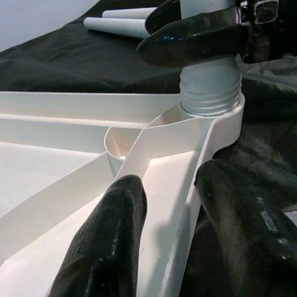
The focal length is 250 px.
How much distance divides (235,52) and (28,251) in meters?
0.18

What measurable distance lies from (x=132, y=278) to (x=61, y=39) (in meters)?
0.54

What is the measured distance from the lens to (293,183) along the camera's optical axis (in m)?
0.17

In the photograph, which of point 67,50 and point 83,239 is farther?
point 67,50

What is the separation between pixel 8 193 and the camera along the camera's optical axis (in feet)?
0.68

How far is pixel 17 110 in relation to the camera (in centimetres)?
29.2

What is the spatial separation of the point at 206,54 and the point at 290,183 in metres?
0.10

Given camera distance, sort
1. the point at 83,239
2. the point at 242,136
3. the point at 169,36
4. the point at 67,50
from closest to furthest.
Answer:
the point at 83,239 → the point at 169,36 → the point at 242,136 → the point at 67,50

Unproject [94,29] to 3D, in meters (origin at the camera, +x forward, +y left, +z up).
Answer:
(0.512, 0.111, 0.244)

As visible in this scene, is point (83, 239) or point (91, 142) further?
point (91, 142)

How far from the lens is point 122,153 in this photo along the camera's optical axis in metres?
0.20

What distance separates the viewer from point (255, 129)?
0.709ft

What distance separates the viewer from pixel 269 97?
242 mm

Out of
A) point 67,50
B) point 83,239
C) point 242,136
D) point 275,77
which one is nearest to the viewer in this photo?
point 83,239

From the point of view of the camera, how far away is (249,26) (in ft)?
0.46

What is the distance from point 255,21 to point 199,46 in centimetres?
3.2

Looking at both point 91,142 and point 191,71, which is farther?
point 91,142

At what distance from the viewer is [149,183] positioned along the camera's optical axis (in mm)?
186

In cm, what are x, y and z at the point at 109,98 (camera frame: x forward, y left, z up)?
(24.0, 3.8, 4.7)

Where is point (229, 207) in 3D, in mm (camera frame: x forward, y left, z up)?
(72, -24, -17)

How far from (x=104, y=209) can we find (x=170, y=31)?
119mm

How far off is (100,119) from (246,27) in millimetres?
160

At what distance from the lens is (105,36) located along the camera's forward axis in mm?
477
